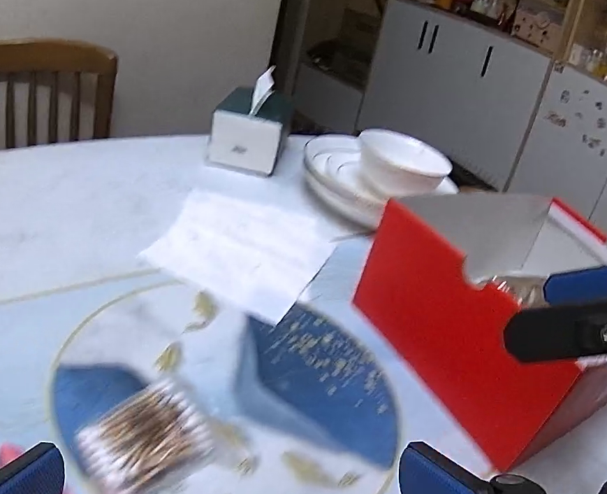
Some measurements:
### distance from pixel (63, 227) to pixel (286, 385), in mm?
271 mm

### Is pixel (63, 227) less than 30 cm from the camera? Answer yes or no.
no

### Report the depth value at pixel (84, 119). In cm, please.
118.2 cm

